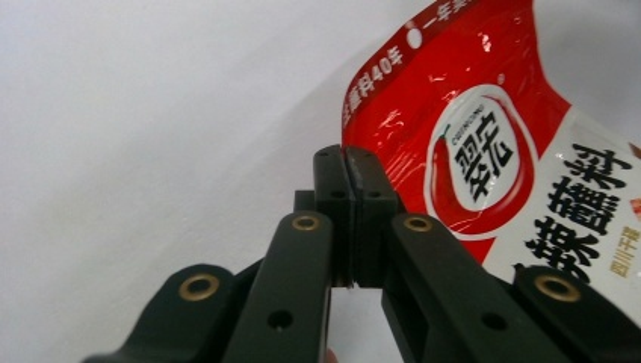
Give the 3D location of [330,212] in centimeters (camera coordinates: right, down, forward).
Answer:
(0.3, 0.8, 8.6)

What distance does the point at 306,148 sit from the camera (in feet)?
0.54

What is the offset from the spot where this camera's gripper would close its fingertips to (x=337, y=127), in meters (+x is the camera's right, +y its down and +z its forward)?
(0.004, -0.024, 0.066)

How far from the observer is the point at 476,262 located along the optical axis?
0.07m

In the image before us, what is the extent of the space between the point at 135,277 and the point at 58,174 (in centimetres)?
6.1

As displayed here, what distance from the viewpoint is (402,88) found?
5.82 inches

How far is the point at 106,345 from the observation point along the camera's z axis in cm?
11.3

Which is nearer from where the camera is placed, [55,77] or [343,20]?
[55,77]

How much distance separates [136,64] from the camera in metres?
0.18

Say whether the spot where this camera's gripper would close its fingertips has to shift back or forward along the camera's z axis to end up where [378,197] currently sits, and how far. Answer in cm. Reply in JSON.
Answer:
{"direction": "back", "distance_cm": 2.3}

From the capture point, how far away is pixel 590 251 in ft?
0.47

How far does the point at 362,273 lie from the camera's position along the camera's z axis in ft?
0.28

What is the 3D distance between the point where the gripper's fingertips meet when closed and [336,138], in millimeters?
65

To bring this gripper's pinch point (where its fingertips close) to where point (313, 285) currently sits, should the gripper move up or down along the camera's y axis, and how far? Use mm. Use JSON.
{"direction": "down", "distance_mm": 23}

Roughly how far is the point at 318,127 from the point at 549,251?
121 millimetres

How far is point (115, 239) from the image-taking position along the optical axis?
0.13 meters

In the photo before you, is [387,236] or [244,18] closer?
[387,236]

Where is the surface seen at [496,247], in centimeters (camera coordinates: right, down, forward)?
(7.7, 2.9, 14.3)

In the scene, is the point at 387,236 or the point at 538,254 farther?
the point at 538,254

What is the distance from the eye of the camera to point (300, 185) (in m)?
0.15

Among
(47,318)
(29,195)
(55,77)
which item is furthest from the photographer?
(55,77)

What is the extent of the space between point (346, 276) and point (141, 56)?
172 mm

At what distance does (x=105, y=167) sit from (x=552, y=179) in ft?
0.70

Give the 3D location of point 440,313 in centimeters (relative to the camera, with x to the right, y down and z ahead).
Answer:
(2.0, 2.2, 5.4)

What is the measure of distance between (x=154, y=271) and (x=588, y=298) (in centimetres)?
13.3

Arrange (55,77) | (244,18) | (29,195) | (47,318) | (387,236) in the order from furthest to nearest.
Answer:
(244,18) → (55,77) → (29,195) → (47,318) → (387,236)

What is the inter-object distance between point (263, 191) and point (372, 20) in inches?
5.86
